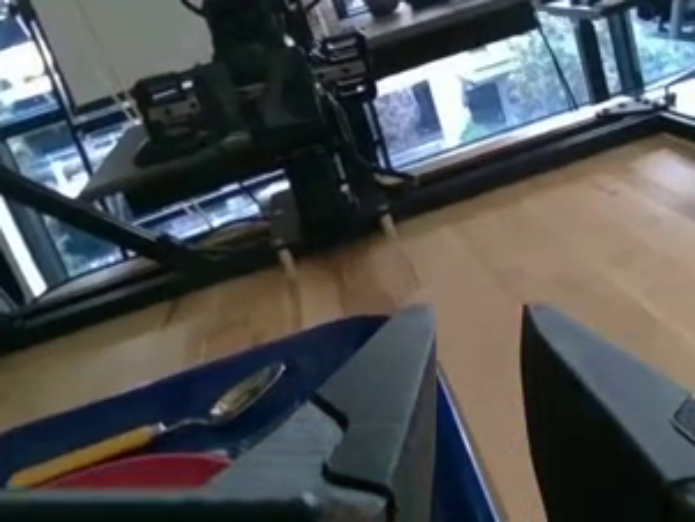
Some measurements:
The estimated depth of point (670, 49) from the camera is 347 centimetres.
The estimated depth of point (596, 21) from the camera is 253 centimetres.
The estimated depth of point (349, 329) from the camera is 54 centimetres.
